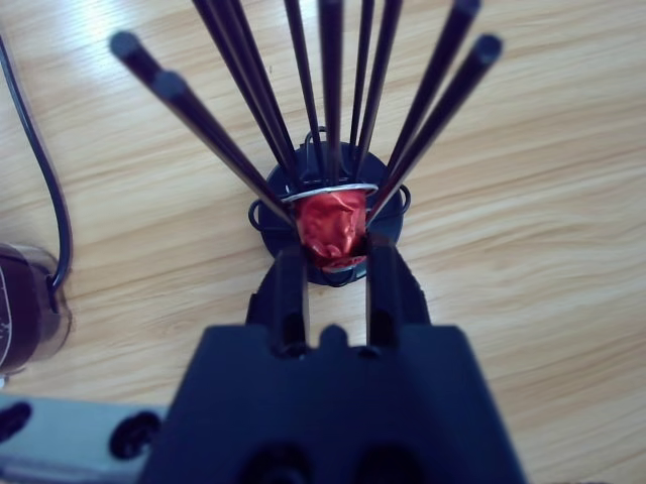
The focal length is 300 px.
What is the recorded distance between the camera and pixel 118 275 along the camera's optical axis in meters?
0.231

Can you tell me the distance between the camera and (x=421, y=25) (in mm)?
239

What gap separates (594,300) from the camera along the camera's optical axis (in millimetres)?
227

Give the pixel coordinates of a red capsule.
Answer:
[332,230]

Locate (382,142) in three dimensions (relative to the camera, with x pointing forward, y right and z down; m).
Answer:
(0.234, 0.040, -0.089)

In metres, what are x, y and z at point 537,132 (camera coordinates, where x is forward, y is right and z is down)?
(0.234, 0.162, -0.097)

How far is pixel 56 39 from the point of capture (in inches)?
9.50

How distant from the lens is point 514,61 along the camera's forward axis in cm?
23.7

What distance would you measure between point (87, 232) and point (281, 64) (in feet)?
0.664

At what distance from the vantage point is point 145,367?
227 millimetres

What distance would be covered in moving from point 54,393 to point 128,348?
0.069 m

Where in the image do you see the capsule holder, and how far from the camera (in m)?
(394, 216), 0.224 m

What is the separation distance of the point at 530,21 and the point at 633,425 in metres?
0.332

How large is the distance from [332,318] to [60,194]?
23.5cm

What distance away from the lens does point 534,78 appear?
0.236 meters

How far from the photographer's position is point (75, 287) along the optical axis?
9.08 inches

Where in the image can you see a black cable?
(42,161)
